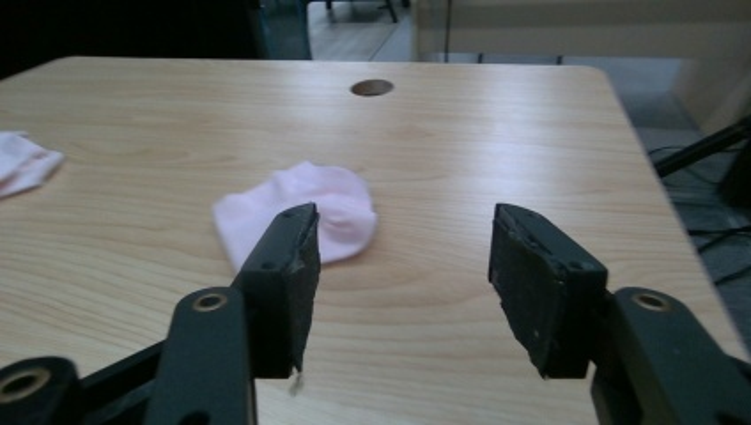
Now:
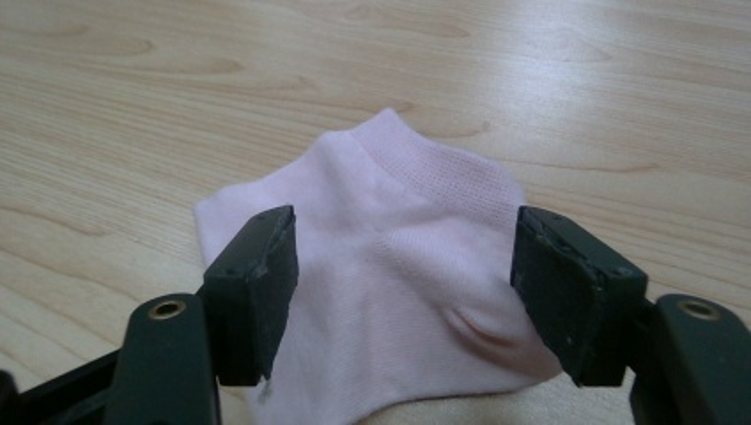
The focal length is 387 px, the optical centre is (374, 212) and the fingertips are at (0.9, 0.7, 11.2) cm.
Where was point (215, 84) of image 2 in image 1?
[221, 165]
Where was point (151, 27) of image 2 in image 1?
[186, 145]
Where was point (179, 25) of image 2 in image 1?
[202, 143]
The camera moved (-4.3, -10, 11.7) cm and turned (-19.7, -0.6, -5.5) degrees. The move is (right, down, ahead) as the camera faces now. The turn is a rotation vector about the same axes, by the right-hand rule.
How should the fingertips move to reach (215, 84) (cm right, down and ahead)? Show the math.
Same point in image 1: (221, 165)
Lens distortion: small
Without the rotation = (221, 165) rotated by (19.7, 0.6, 5.5) degrees = (221, 2)
Parallax in y = 2 - 84 = -82 px
Pixels from centre = 2 - 212 = -210 px
Depth = (focal length × move down - pixels from centre × move ahead) / parallax = (387 × (-10) - (-210) × 11.7) / (-82) = (-3870 - (-2457)) / (-82) = -1413 / (-82) = 17.2 cm
Right of the camera = (x - centre x) × depth / focal length = (215 - 374) × 17.2 / 387 = -7.1 cm
Down from the camera = (y - centre y) × depth / focal length = (84 - 212) × 17.2 / 387 = -5.7 cm
Offset = (right, down, depth) - fingertips = (-7.1, -5.7, 17.2) - (0.9, 0.7, 11.2) = (-8.0, -6.4, 6.0) cm
Between the fingers? no
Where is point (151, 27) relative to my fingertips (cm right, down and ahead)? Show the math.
Same point in image 1: (186, 145)
Lens distortion: small
Without the rotation = (186, 145) rotated by (19.7, 0.6, 5.5) degrees = (180, -28)
Parallax in y = -28 - 27 = -55 px
Pixels from centre = -28 - 212 = -240 px
Depth = (focal length × move down - pixels from centre × move ahead) / parallax = (387 × (-10) - (-240) × 11.7) / (-55) = (-3870 - (-2808)) / (-55) = -1062 / (-55) = 19.3 cm
Right of the camera ≈ -11.3 cm
Down from the camera ≈ -9.3 cm
Offset = (right, down, depth) - fingertips = (-11.3, -9.3, 19.3) - (0.9, 0.7, 11.2) = (-12.2, -10.0, 8.1) cm
Between the fingers? no
